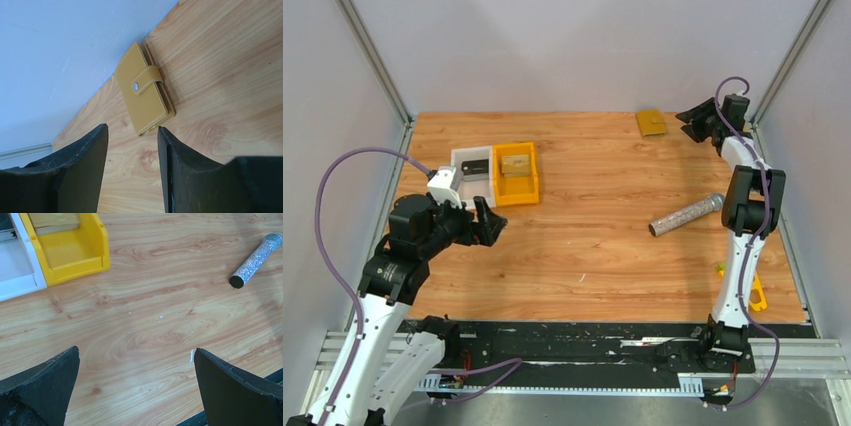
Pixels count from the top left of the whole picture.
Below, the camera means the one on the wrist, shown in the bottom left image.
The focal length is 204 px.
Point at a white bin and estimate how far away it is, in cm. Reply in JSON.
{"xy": [1, 291], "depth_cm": 30.9}
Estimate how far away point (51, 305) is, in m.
0.368
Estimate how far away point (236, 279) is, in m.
0.505
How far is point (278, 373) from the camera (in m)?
0.516
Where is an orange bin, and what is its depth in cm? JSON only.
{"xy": [77, 262], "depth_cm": 35.2}
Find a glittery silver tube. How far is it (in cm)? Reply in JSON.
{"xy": [256, 255], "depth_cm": 53.2}
